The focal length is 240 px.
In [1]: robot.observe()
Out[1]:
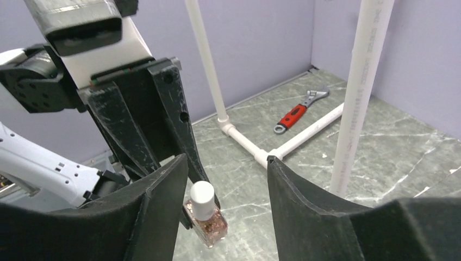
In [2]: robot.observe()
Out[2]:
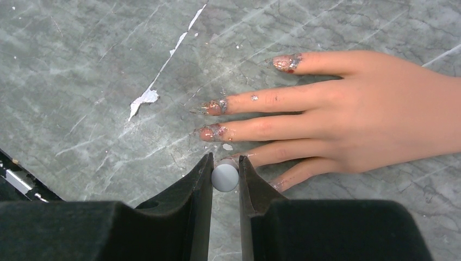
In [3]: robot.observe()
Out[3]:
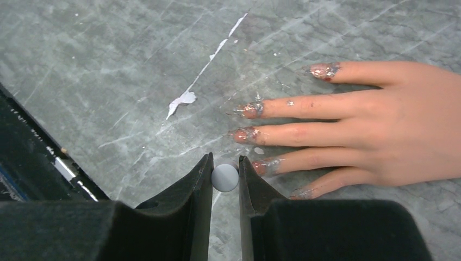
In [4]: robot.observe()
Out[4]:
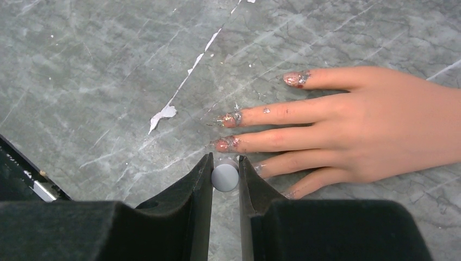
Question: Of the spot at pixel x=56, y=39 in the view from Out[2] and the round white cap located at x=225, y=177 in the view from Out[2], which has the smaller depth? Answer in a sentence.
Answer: Comparing the spot at pixel x=56, y=39 in the view from Out[2] and the round white cap located at x=225, y=177 in the view from Out[2], the smaller distance from the camera belongs to the round white cap located at x=225, y=177 in the view from Out[2].

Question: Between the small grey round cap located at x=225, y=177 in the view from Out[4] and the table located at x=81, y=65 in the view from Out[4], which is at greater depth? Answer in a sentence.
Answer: For the small grey round cap located at x=225, y=177 in the view from Out[4] versus the table located at x=81, y=65 in the view from Out[4], the deeper object is the table.

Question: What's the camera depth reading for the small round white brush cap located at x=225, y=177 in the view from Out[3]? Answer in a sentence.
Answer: The image puts the small round white brush cap located at x=225, y=177 in the view from Out[3] at a depth of 0.128 m.

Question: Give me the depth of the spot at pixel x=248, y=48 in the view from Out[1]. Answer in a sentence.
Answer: The camera sees the spot at pixel x=248, y=48 in the view from Out[1] at a depth of 0.762 m.

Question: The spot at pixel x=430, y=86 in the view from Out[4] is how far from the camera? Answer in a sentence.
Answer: The image puts the spot at pixel x=430, y=86 in the view from Out[4] at a depth of 0.158 m.

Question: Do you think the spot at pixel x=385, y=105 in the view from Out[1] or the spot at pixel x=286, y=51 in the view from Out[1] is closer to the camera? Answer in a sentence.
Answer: From the camera's viewpoint, the closer of the spot at pixel x=385, y=105 in the view from Out[1] and the spot at pixel x=286, y=51 in the view from Out[1] is the spot at pixel x=385, y=105 in the view from Out[1].

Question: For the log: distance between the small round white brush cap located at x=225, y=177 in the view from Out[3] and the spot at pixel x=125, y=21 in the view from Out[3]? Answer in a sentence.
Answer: The estimated distance from the spot at pixel x=125, y=21 in the view from Out[3] to the small round white brush cap located at x=225, y=177 in the view from Out[3] is 0.196 m.

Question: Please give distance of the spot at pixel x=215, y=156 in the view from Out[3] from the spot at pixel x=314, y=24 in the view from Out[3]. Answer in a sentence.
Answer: The distance from the spot at pixel x=215, y=156 in the view from Out[3] to the spot at pixel x=314, y=24 in the view from Out[3] is 0.137 m.

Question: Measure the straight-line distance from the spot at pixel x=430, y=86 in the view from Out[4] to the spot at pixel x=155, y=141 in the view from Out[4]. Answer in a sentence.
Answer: The vector from the spot at pixel x=430, y=86 in the view from Out[4] to the spot at pixel x=155, y=141 in the view from Out[4] has a length of 0.220 m.

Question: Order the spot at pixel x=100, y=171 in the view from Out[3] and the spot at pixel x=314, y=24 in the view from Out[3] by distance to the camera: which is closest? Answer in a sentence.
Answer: Looking at the spot at pixel x=100, y=171 in the view from Out[3] and the spot at pixel x=314, y=24 in the view from Out[3], the camera sits closer to the spot at pixel x=314, y=24 in the view from Out[3].

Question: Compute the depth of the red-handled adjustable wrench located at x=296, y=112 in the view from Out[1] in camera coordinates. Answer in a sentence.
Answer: The distance between the lens and the red-handled adjustable wrench located at x=296, y=112 in the view from Out[1] is 0.698 m.

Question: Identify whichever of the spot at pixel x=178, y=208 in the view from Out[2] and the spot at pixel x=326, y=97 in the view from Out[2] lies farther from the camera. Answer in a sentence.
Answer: Measured from the camera, the farther of the spot at pixel x=178, y=208 in the view from Out[2] and the spot at pixel x=326, y=97 in the view from Out[2] is the spot at pixel x=326, y=97 in the view from Out[2].

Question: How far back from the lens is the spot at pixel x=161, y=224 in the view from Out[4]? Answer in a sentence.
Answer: Looking through the camera, the spot at pixel x=161, y=224 in the view from Out[4] is about 0.046 m away.

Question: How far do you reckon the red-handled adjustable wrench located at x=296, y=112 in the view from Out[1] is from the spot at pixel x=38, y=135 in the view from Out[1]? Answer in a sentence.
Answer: The segment joining the red-handled adjustable wrench located at x=296, y=112 in the view from Out[1] and the spot at pixel x=38, y=135 in the view from Out[1] has a length of 0.726 m.

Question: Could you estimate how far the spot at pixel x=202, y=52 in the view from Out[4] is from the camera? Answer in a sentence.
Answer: The spot at pixel x=202, y=52 in the view from Out[4] lies at roughly 0.216 m from the camera.

